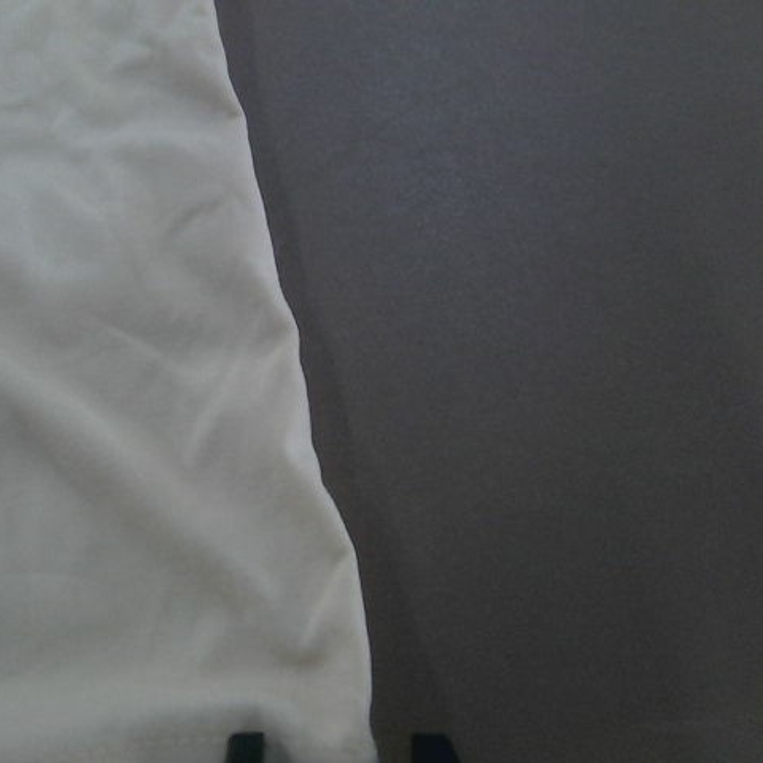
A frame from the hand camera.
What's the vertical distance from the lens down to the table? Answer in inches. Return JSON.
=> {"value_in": 7.0}
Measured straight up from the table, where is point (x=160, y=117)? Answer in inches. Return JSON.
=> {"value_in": 0.0}
